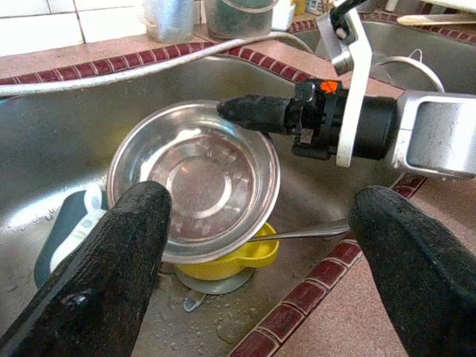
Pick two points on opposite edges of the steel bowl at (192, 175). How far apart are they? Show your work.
True size ≈ 13.4 cm
Endpoints: (141, 122), (252, 237)
Apparent size = √((252 - 141)² + (237 - 122)²) = 160 px
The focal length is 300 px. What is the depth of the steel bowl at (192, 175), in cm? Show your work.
Distance from the camera = focal length × true size / apparent size = 300 × 13.4 / 160 = 25.1 cm
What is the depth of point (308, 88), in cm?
20.9
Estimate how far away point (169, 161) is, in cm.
27.6
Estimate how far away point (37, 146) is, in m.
0.32
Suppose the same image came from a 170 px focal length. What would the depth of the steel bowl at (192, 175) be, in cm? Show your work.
Distance from the camera = focal length × true size / apparent size = 170 × 13.4 / 160 = 14.2 cm
